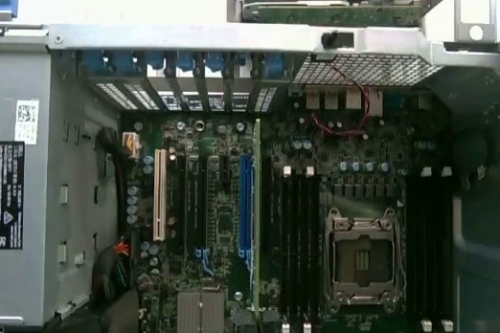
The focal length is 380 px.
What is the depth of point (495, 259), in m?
0.315
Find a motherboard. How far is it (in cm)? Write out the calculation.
Position in the image: (299, 215)
Endpoints: (132, 238), (449, 236)
Size in the image = √((449 - 132)² + (238 - 236)²) = 317 px
Physical size ≈ 31.1 cm
Distance = focal length × physical size / size in the image = 380 × 31.1 / 317 = 37.3 cm
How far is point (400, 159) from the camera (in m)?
0.375
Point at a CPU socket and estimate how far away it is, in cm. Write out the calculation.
Position in the image: (363, 251)
Endpoints: (363, 304), (364, 218)
Size in the image = √((364 - 363)² + (304 - 218)²) = 86 px
Physical size ≈ 8.4 cm
Distance = focal length × physical size / size in the image = 380 × 8.4 / 86 = 37.1 cm
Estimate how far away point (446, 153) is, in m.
0.377
